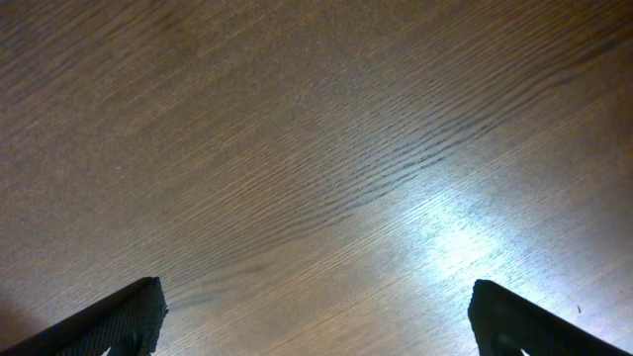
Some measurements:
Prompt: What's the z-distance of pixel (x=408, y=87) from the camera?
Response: 8.6 inches

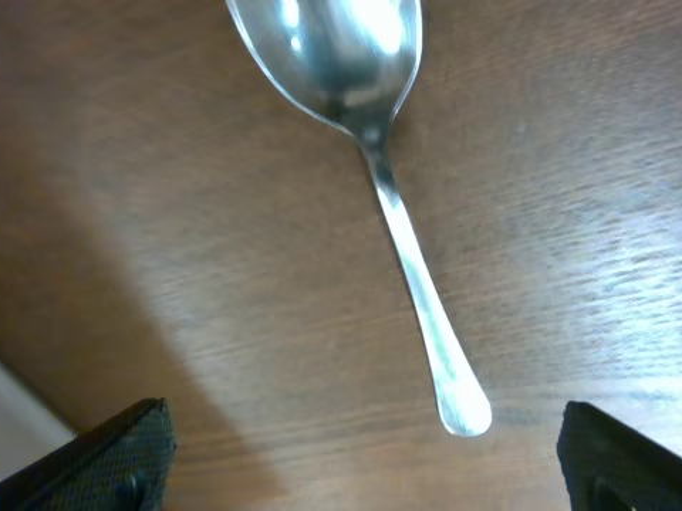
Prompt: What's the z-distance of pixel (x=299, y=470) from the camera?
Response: 8.5 inches

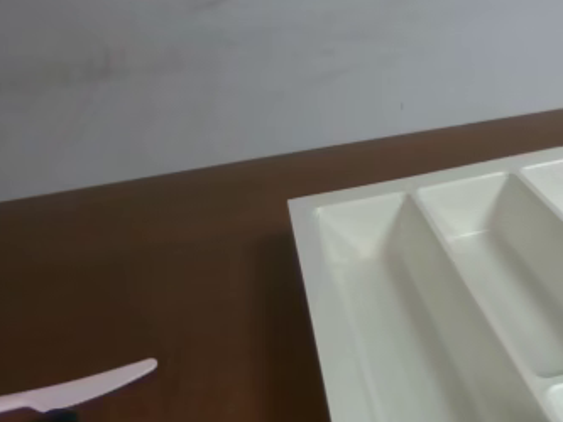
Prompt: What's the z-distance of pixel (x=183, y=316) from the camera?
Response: 16.1 inches

